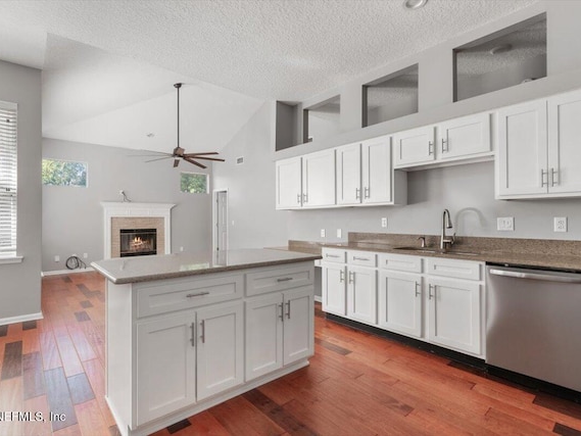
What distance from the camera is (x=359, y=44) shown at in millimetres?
3194

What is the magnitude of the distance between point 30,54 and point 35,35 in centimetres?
52

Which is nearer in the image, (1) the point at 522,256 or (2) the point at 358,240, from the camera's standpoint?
(1) the point at 522,256

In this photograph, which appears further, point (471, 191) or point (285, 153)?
point (285, 153)

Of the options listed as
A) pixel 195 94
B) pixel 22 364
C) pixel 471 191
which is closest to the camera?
pixel 22 364

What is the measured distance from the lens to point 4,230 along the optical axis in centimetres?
363

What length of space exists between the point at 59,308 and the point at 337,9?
487 cm

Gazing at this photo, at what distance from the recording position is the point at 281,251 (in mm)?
2884

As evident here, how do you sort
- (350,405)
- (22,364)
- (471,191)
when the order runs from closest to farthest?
(350,405) → (22,364) → (471,191)

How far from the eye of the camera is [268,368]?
2.34 meters

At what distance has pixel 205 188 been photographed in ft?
29.5

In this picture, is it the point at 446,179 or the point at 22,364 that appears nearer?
the point at 22,364

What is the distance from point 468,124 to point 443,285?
1455 millimetres

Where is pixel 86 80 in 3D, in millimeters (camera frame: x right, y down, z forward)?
(-2823, -1903, 4306)

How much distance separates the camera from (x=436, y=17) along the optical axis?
2.79 metres

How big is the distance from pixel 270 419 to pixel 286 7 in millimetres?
3028

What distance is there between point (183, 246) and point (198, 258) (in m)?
6.59

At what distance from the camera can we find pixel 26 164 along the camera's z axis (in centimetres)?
370

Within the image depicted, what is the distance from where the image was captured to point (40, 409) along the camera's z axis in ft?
6.58

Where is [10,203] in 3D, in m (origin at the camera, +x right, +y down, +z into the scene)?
(-3.30, -0.17, 3.65)

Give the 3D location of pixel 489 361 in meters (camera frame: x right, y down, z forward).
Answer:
(1.57, 1.14, 2.57)

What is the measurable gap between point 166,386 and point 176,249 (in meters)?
7.09

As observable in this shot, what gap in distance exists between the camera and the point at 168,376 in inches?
71.2
